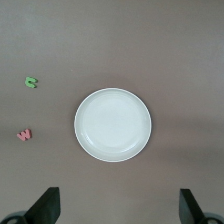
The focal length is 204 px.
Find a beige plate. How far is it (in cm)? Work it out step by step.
Position in the image: (113, 124)
Edge pixels: (74, 125), (151, 125)
Size in the image = 151 - 74 = 77 px
Actual size ≈ 20.0 cm
Depth = focal length * actual size / size in the image = 204 * 20.0 / 77 = 53.0 cm
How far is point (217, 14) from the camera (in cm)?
49.1
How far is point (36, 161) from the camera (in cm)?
56.9
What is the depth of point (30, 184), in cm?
58.5
